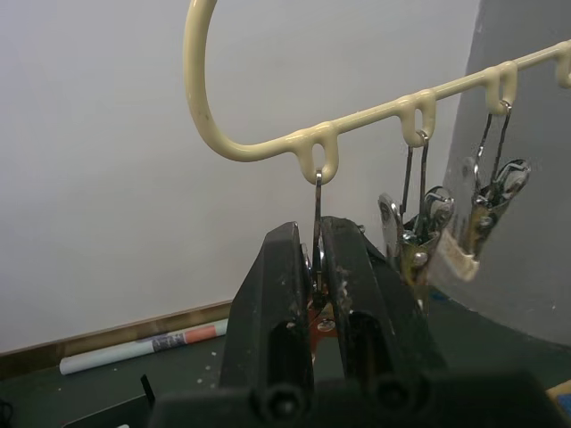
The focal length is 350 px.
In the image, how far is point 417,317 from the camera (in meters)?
0.066

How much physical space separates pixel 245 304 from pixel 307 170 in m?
0.071

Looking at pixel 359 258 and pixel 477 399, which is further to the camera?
pixel 359 258

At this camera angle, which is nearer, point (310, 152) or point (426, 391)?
point (426, 391)

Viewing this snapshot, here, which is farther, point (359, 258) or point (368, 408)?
point (359, 258)

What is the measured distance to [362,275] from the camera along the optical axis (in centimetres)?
7.2

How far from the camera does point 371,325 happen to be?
0.064 metres

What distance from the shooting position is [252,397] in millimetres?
52

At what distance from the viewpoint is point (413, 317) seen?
0.066m

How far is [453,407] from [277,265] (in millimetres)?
44

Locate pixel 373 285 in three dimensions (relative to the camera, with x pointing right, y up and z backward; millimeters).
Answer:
(18, -15, -70)

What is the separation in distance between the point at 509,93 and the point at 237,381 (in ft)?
0.663

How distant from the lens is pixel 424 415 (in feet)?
0.150

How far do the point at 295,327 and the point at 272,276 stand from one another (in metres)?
0.014

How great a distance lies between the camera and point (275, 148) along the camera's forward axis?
0.423 feet

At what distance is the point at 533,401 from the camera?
0.046 meters

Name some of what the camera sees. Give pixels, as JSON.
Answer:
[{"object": "clip", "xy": [318, 223]}]

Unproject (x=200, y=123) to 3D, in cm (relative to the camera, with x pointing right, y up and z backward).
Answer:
(-2.8, 2.9, -11.5)
